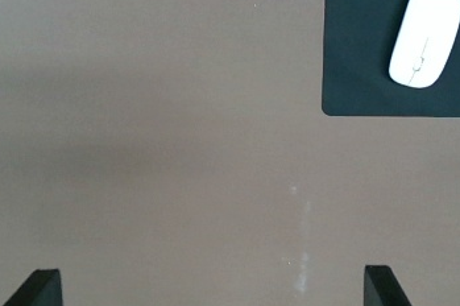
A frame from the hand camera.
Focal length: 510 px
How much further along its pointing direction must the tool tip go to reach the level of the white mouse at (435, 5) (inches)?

14.8

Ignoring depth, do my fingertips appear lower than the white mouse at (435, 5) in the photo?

yes

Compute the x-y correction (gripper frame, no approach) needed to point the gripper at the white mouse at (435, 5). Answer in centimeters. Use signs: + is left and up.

(-20.4, 11.0)

